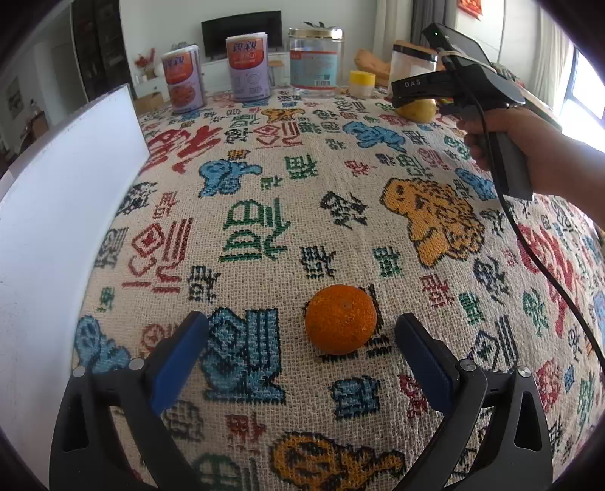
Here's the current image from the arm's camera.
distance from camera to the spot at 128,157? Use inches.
Estimated at 7.1 inches.
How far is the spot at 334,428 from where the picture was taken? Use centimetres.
Roughly 8.2 centimetres from the viewpoint.
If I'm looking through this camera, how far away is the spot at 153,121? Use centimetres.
Estimated at 31.6 centimetres.
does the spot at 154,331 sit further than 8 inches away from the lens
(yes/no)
no
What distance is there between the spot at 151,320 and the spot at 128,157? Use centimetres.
About 17.8 centimetres, straight-line.
